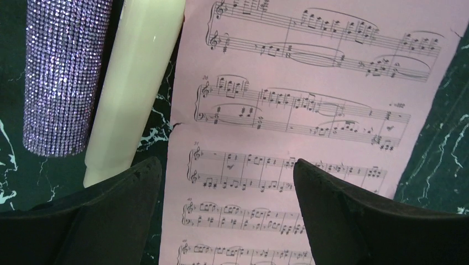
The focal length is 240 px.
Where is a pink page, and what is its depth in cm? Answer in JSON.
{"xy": [309, 75], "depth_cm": 18.1}
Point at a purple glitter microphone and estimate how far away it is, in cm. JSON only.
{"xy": [66, 22], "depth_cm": 12.8}
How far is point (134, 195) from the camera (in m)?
0.11
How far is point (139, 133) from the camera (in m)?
0.17
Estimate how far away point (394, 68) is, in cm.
18.4
